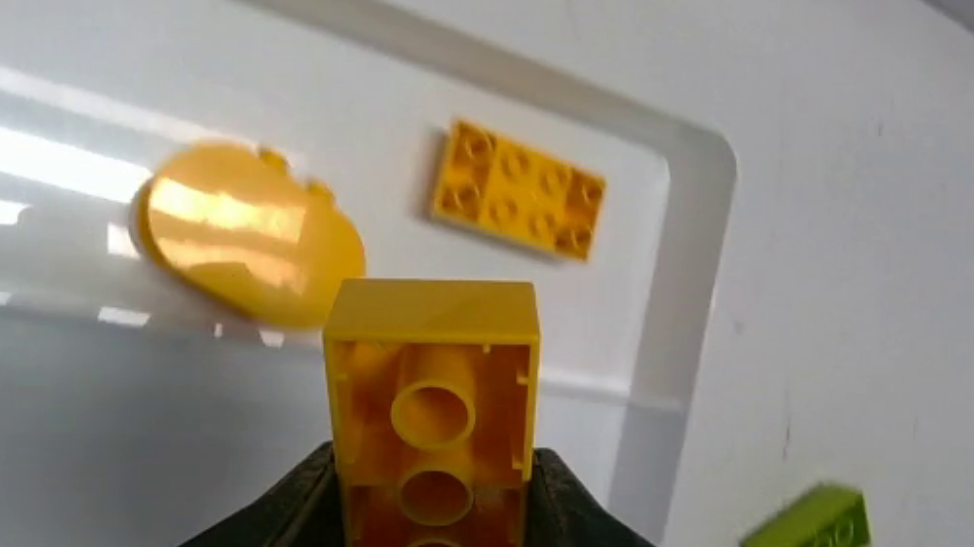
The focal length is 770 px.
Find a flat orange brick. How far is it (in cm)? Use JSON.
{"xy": [517, 191], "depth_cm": 26.2}
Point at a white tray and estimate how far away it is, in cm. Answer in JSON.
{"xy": [700, 275], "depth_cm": 29.5}
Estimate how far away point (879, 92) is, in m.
0.370
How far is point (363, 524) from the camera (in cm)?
13.0
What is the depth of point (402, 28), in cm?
25.1
